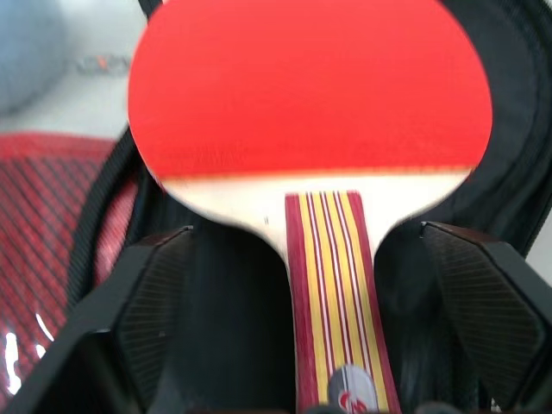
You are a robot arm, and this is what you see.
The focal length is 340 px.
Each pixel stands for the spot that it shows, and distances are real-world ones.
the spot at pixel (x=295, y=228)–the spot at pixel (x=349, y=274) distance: 0.023 metres.
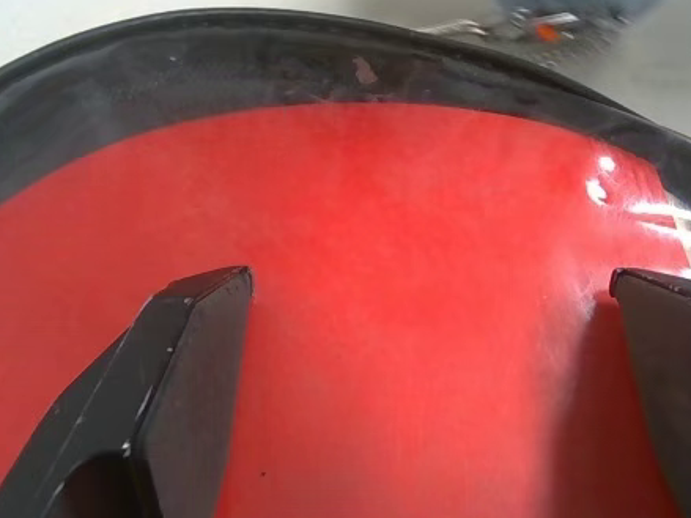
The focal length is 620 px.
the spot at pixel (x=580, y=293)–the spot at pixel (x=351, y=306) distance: 0.040 metres.
